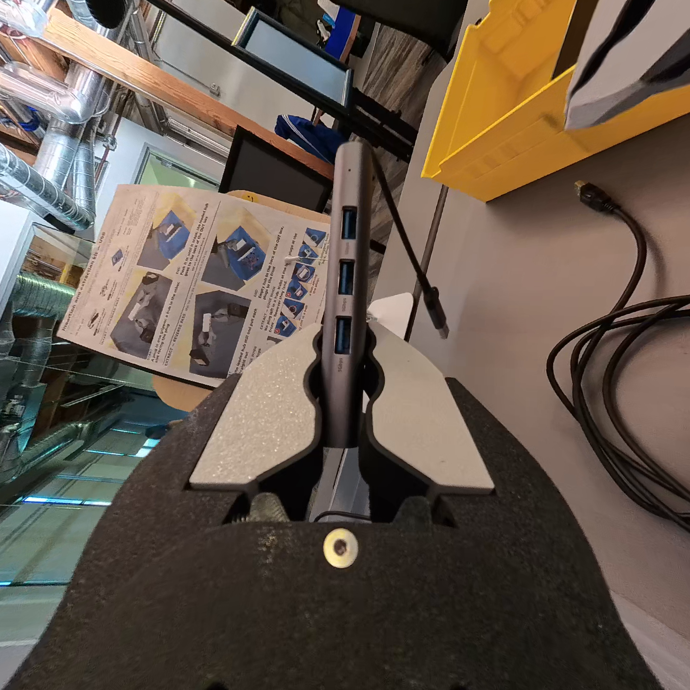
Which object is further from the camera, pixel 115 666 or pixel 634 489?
pixel 634 489

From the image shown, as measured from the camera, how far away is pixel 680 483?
17.0 centimetres

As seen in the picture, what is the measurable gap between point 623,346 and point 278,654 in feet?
0.916

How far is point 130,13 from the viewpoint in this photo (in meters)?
2.493

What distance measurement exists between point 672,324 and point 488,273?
0.608 ft

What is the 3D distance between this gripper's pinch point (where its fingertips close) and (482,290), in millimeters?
286

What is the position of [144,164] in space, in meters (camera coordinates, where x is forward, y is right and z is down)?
(3.461, -2.400, -2.163)

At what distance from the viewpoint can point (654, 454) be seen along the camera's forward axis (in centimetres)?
19.0

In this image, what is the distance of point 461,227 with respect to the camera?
43.7 centimetres

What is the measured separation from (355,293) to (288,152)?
3.181 m

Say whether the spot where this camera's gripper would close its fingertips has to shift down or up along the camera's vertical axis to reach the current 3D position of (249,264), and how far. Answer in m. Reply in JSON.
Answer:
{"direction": "up", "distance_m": 0.112}

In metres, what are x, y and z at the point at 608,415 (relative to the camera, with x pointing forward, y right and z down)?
(0.211, 0.192, 0.052)

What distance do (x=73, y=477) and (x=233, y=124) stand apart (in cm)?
572.9

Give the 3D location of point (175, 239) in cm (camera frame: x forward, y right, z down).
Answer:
(44.1, -25.8, -16.1)

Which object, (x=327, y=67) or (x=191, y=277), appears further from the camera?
(x=327, y=67)

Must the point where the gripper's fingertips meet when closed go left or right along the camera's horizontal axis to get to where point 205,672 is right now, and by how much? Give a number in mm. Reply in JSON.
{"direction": "left", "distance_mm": 17}

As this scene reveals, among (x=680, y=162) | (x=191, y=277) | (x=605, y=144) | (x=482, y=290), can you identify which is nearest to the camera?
(x=680, y=162)

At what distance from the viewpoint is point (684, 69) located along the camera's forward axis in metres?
0.116

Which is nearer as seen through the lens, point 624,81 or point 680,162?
point 624,81

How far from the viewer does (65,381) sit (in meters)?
4.877

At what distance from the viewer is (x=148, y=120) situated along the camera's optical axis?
346.7 centimetres

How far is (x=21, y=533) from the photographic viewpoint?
3368 mm

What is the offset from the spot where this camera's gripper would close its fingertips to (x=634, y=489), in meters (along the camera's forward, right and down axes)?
(0.046, 0.191, 0.103)

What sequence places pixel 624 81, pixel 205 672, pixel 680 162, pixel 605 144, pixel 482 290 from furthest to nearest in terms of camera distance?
1. pixel 482 290
2. pixel 605 144
3. pixel 680 162
4. pixel 624 81
5. pixel 205 672

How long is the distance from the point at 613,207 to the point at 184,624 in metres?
0.359

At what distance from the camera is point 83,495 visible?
171.00 inches
